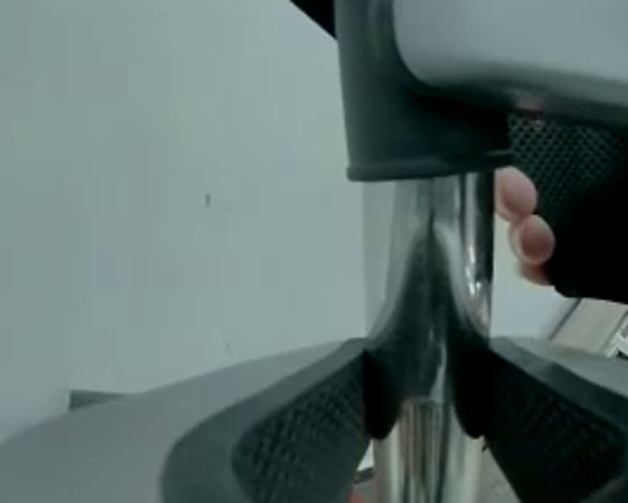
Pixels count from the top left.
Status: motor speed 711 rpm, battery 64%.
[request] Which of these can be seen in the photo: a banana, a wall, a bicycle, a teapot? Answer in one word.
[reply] Wall
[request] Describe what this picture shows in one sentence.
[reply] A gripper's dark textured jaws are closed around a shiny metal tube with a dark grey collar at its top, with a person's fingertips at the right and a pale wall behind.
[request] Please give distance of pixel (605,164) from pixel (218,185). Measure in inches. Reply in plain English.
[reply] 11 inches or so.
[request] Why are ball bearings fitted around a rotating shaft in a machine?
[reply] They reduce friction so the shaft can turn smoothly while being supported.
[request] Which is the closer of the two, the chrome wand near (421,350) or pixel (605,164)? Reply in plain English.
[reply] The chrome wand near (421,350) is closer to the camera.
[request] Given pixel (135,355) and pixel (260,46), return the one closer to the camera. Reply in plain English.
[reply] Pixel (260,46).
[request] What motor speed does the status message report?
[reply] 711 rpm
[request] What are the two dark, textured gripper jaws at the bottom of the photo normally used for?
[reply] Gripping and holding objects
